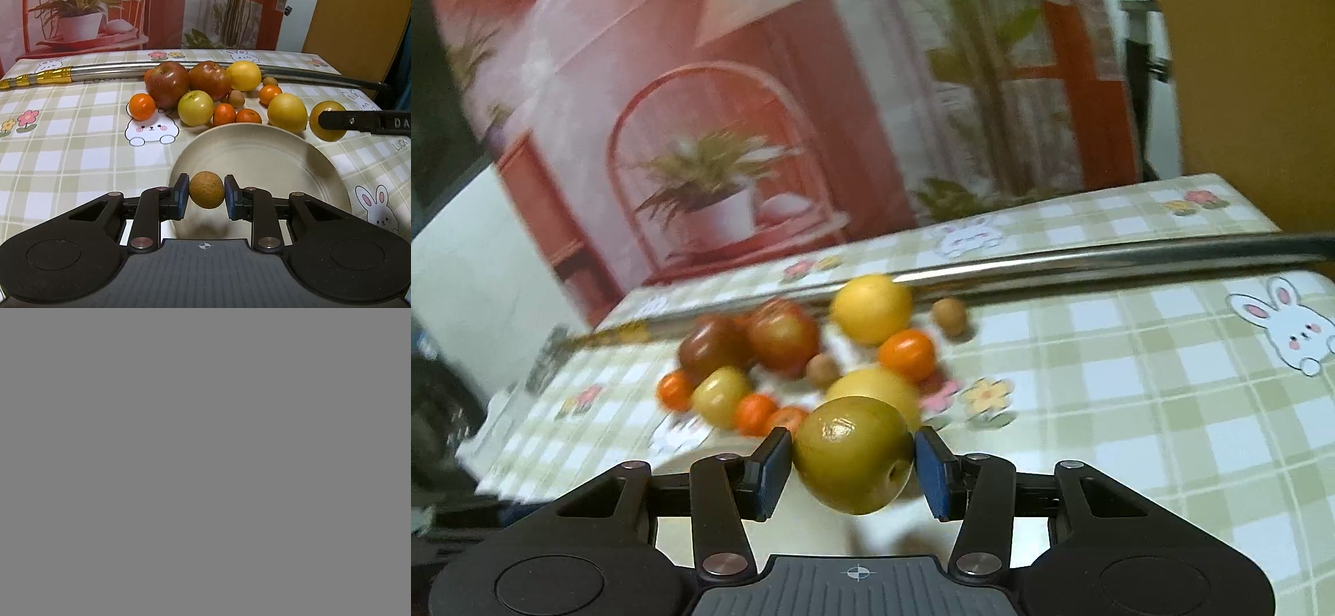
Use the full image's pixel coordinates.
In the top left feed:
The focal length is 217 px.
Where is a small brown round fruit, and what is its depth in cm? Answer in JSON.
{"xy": [206, 190], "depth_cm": 13.6}
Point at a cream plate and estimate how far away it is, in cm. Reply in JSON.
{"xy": [282, 161], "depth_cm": 25.2}
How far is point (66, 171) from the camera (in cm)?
20.6
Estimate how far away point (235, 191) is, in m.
0.114
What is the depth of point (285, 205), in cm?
9.2
